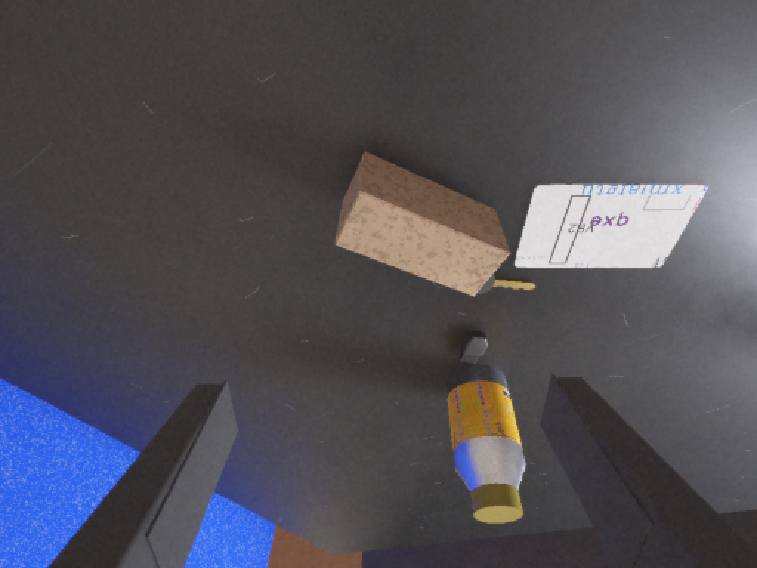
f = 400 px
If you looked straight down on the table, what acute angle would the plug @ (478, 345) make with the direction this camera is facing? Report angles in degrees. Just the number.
5
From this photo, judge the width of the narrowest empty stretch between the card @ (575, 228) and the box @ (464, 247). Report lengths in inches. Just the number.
0.7
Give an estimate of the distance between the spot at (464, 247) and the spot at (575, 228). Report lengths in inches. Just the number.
3.1
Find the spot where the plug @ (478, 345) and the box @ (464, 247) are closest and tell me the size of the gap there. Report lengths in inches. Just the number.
2.8
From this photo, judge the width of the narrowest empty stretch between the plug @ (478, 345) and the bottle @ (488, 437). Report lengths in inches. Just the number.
0.4
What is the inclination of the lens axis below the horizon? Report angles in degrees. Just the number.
48
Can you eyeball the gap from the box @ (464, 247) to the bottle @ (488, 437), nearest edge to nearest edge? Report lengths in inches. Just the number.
4.4
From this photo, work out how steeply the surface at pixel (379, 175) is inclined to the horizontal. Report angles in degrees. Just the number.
90
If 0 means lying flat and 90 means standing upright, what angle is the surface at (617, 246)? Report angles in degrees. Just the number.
0
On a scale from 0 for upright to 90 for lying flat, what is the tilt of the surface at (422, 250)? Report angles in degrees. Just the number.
90
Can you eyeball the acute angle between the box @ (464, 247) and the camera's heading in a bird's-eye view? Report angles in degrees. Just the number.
68
